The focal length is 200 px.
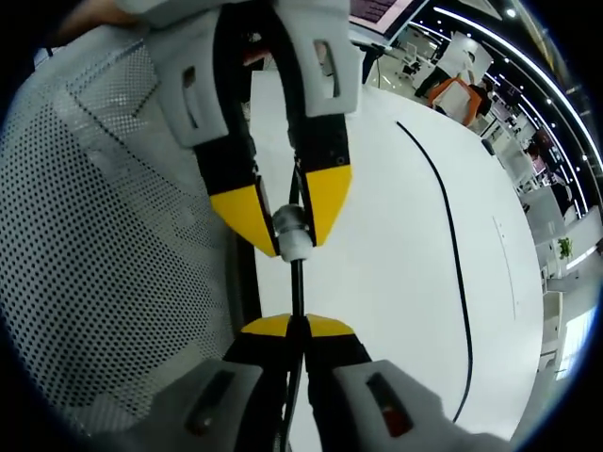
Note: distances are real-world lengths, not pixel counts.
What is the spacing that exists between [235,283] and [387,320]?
0.539 ft

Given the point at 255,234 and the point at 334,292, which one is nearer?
the point at 255,234

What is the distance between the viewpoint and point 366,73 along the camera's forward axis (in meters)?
0.508

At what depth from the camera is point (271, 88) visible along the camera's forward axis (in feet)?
1.068

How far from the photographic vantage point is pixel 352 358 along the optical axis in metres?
0.064

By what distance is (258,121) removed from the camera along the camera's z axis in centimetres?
27.0

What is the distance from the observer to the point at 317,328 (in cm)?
8.9

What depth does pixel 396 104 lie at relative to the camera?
1.403 feet

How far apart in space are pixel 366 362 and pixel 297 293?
5.5 cm

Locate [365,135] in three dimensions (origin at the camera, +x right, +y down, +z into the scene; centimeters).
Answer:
(11.1, -16.5, 31.0)

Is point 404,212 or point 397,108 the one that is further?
point 397,108

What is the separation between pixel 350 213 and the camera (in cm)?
23.0

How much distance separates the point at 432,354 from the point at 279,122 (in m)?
0.396

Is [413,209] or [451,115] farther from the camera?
[451,115]

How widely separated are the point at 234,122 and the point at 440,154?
18.83 inches

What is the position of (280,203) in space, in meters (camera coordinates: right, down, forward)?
(-0.023, -0.027, 0.215)

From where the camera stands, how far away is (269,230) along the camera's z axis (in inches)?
4.03
